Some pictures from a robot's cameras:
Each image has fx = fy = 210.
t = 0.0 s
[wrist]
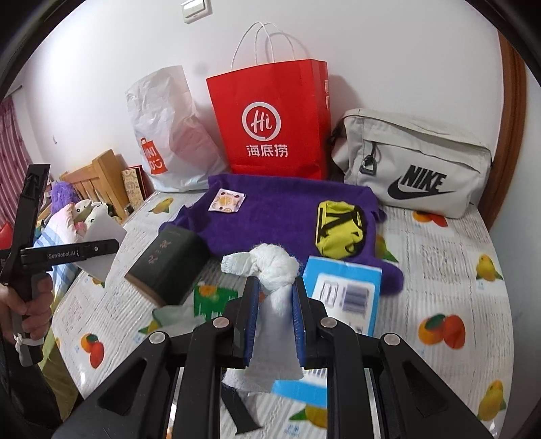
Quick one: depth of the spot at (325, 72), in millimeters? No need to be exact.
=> 330 millimetres
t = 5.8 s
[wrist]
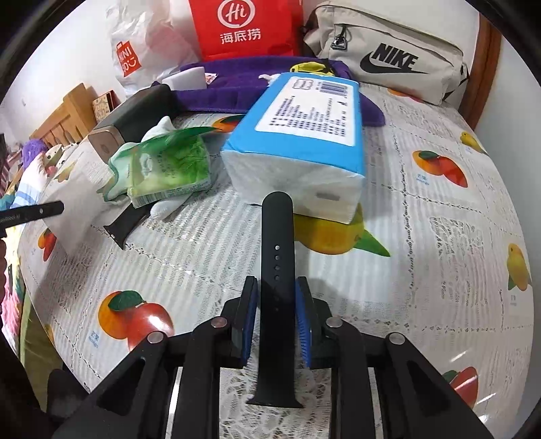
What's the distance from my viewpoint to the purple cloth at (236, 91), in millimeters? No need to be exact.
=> 221 millimetres
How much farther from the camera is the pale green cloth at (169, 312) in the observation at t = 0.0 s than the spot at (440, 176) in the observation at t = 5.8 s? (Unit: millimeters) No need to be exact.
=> 63 millimetres
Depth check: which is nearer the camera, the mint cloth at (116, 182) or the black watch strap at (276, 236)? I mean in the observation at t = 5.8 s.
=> the black watch strap
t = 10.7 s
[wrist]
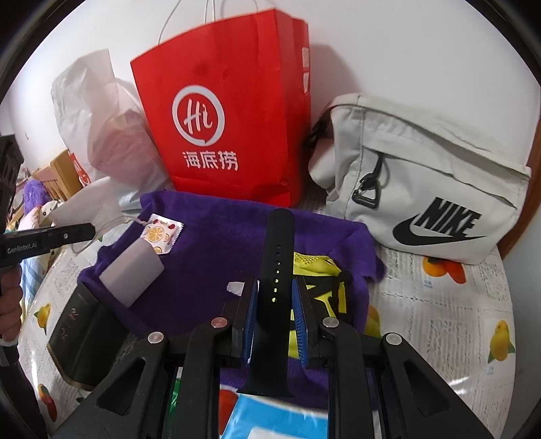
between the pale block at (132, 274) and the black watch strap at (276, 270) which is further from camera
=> the pale block
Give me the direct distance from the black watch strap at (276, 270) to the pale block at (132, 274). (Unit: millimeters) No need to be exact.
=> 186 millimetres
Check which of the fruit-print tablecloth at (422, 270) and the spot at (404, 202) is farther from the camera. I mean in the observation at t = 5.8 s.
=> the spot at (404, 202)
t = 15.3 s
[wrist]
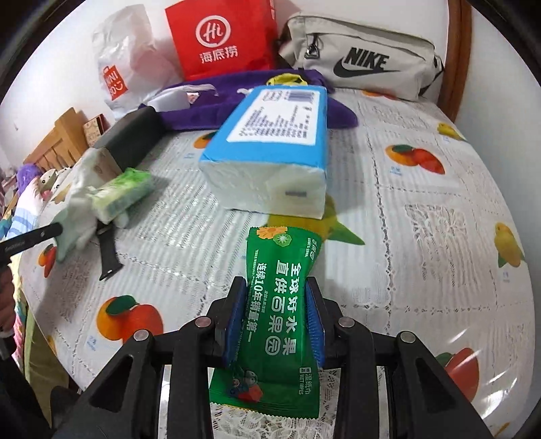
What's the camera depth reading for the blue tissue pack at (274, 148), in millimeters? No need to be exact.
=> 130 millimetres
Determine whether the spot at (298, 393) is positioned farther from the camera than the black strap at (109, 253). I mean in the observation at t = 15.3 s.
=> no
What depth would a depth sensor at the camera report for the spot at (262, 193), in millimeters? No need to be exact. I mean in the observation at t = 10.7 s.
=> 278 millimetres
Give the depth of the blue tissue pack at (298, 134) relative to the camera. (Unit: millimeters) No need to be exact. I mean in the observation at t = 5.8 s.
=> 119 millimetres
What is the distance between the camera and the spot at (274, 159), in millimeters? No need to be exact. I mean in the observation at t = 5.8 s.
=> 115 millimetres
